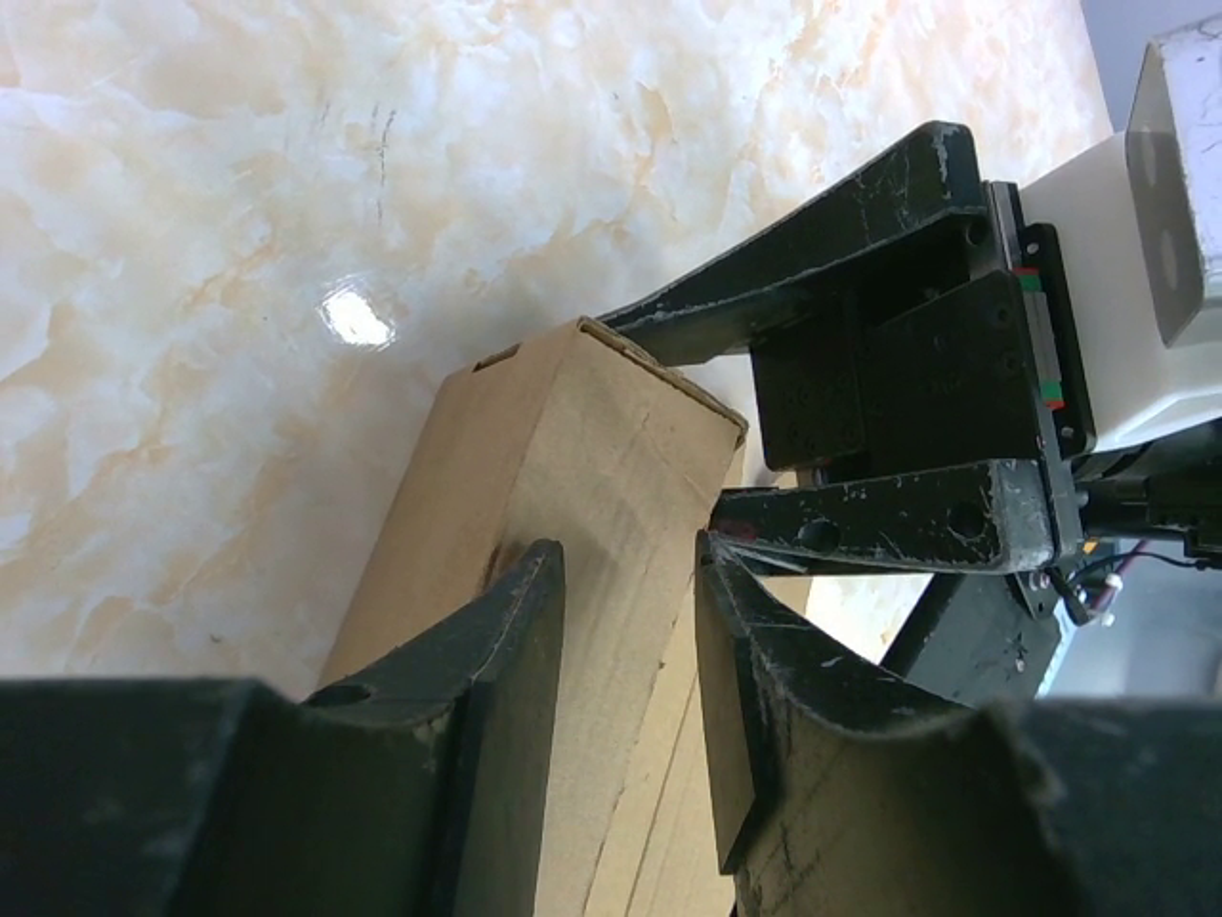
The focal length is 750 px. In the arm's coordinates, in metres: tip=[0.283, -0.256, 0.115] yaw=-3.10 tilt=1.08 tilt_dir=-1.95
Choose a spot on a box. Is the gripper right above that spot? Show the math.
Box: at (566, 438)
Spot straight below the gripper: (595, 553)
Offset right in the image ≈ -0.007 m
Offset up in the image ≈ 0.024 m
Image right, in the arm's axes = (cos(yaw), sin(yaw)) = (cos(-3.10), sin(-3.10)) = (-0.999, -0.042)
Image up, in the arm's axes = (-sin(yaw), cos(yaw)) = (0.042, -0.999)
Move = offset right × image right + offset up × image up = -0.007 × (-0.999, -0.042) + 0.024 × (0.042, -0.999) = (0.008, -0.024) m
Goal = tip + move = (0.283, -0.256) + (0.008, -0.024) = (0.291, -0.280) m
Distance to move = √(0.008² + (-0.024)²) = 0.025 m
Lined up (within 0.02 m)? 0.025 ≥ 0.02, so no
